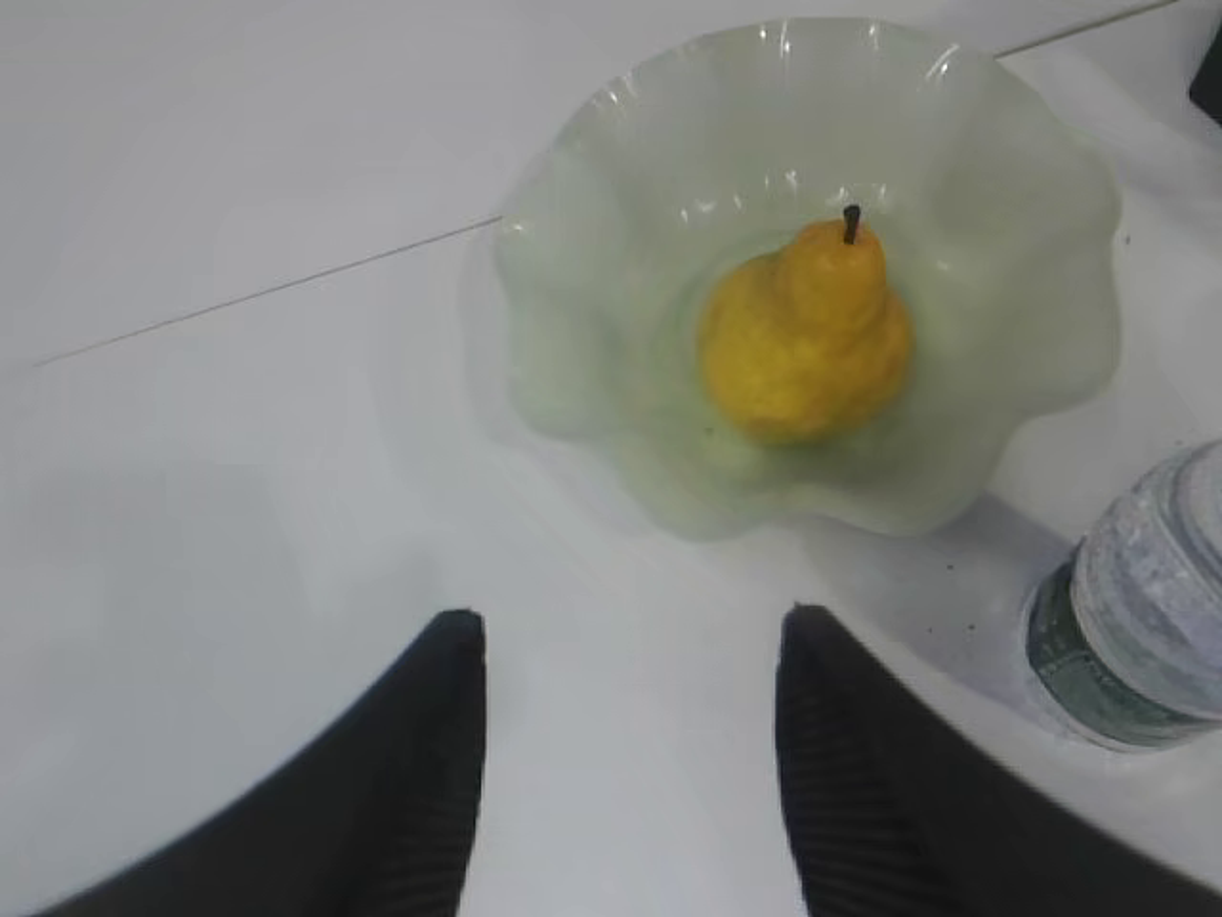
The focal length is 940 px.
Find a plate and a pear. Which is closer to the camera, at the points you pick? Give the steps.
Plate: at (631, 251), depth ≈ 39.8 cm
Pear: at (802, 344), depth ≈ 30.9 cm
Compare the depths: 30.9 < 39.8
Closer to the camera: pear
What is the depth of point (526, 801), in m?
0.325
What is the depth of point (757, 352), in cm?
31.7
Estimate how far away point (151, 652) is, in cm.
37.7
